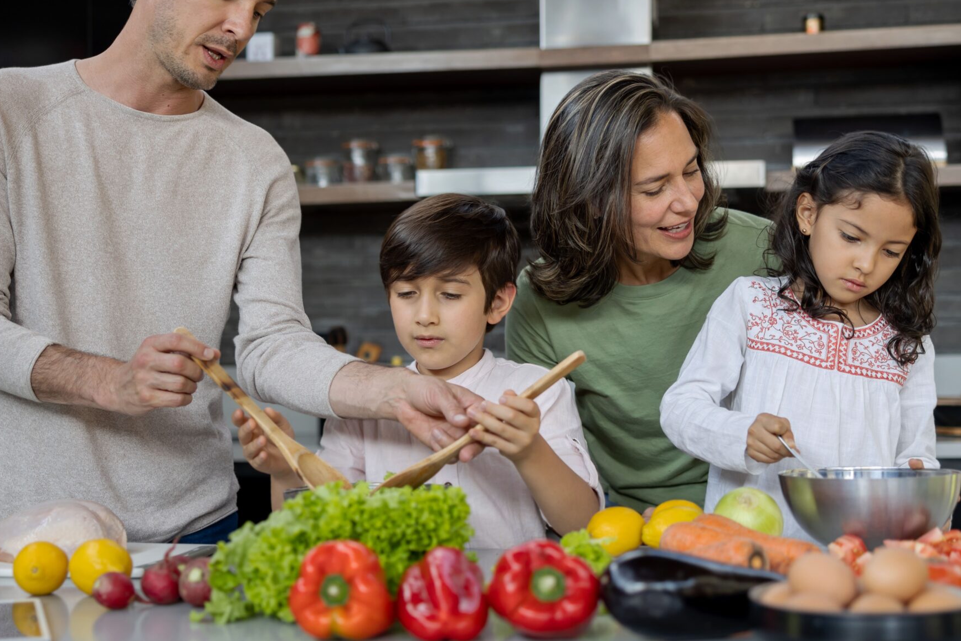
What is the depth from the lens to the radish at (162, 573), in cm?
105.7
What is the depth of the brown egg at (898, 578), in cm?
83.9
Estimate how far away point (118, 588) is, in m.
1.047
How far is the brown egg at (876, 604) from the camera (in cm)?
81.0
